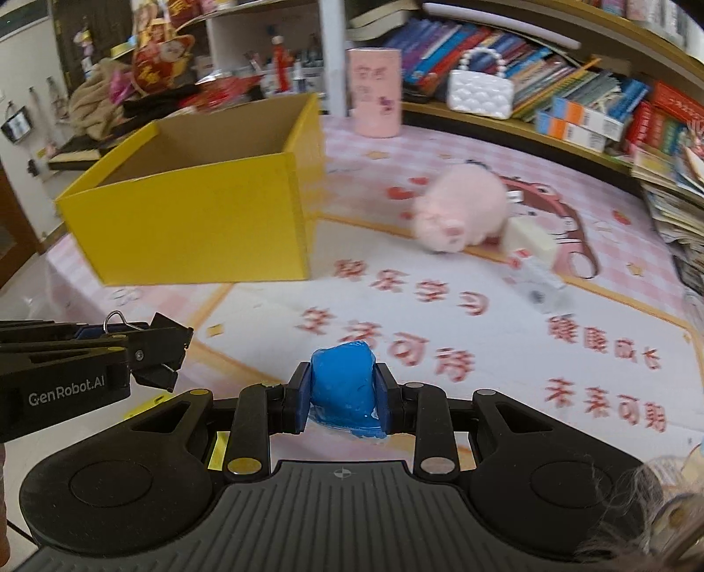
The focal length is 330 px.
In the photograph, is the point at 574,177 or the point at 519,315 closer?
the point at 519,315

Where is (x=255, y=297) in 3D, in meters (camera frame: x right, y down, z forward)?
(-0.073, 0.004, 0.276)

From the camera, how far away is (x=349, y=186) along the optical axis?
0.40 m

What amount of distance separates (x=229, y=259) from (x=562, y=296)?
0.31 m

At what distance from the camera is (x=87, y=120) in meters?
0.77

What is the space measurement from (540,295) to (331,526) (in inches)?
10.59

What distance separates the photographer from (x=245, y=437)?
67mm

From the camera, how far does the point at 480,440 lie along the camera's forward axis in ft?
0.24

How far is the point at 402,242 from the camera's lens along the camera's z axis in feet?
1.05

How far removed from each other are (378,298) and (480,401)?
18.9 centimetres

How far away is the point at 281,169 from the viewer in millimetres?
210

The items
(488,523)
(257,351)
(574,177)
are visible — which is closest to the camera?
(488,523)

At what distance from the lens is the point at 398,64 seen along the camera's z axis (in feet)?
1.46

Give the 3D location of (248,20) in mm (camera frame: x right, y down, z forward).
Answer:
(-283, -833, 713)

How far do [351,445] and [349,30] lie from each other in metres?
0.72

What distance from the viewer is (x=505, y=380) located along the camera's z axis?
209mm

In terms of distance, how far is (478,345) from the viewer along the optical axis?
0.759ft

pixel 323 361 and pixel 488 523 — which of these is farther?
pixel 323 361

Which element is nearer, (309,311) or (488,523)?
(488,523)

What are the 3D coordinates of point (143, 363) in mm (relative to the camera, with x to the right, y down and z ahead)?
(-103, 36, 146)

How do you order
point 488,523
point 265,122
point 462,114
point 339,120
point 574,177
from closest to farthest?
point 488,523 < point 265,122 < point 574,177 < point 462,114 < point 339,120

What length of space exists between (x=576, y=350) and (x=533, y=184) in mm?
303

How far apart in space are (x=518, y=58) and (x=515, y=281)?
512mm
